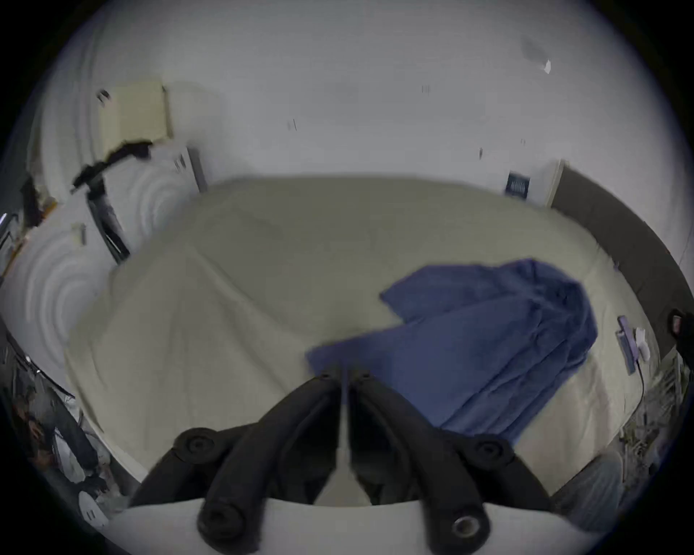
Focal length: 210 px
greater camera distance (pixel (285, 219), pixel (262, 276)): Pixel (285, 219)
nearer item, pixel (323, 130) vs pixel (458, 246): Pixel (458, 246)
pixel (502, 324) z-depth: 25.2 cm
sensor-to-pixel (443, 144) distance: 80.8 cm
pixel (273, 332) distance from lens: 26.9 cm
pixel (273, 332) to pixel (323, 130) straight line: 96.9 cm
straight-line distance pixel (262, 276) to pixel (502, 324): 41.2 cm
